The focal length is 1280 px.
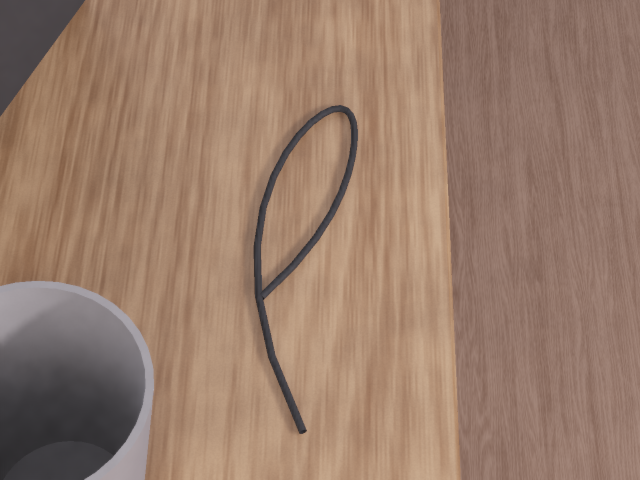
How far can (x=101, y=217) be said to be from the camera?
2.041ft

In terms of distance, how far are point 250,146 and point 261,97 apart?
0.034 m

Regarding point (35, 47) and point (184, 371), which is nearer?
point (184, 371)

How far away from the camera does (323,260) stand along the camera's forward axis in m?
0.610

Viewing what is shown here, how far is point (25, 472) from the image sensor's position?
1.770 feet

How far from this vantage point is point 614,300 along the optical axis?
148.3cm

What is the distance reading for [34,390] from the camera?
1.702 feet

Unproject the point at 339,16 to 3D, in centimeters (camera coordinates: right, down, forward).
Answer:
(1.1, -12.3, 70.5)

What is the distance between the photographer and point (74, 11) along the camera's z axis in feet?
2.295

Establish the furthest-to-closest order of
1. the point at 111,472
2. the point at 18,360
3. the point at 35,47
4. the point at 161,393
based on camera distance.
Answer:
the point at 35,47
the point at 161,393
the point at 18,360
the point at 111,472

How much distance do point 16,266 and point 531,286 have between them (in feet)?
3.185

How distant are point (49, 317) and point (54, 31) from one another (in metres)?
0.245

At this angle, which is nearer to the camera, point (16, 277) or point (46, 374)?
point (46, 374)

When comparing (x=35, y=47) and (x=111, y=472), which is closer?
(x=111, y=472)

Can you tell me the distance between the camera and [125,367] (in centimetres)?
48.6

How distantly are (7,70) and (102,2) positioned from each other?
8.3cm

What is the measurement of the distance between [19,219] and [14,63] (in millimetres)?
88

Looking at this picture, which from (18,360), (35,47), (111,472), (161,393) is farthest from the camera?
(35,47)

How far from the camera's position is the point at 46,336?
49.6 cm

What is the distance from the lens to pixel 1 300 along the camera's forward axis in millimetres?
476

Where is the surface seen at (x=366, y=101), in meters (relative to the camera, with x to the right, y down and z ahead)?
(0.024, -0.073, 0.669)

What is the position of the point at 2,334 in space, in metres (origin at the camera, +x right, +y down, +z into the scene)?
(-0.122, 0.036, 0.489)

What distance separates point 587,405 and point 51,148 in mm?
900
